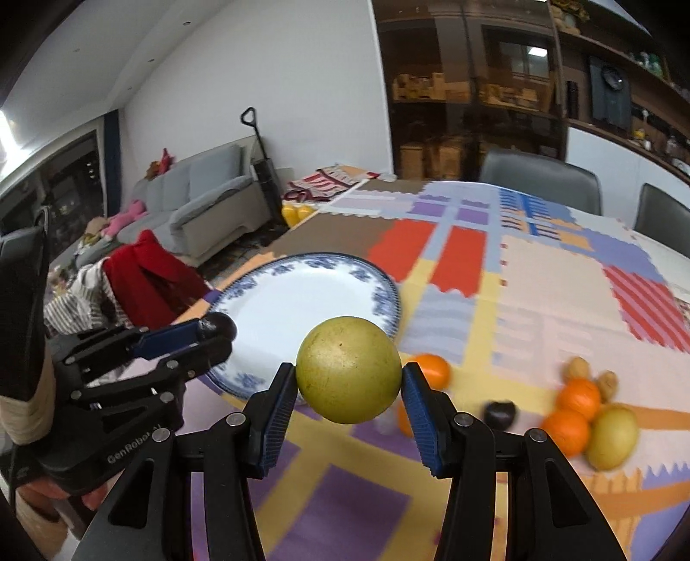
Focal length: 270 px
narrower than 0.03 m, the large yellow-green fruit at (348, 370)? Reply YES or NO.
NO

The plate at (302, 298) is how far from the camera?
roughly 0.299 m

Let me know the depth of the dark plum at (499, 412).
roughly 0.148 m

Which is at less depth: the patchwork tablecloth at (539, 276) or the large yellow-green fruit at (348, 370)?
the large yellow-green fruit

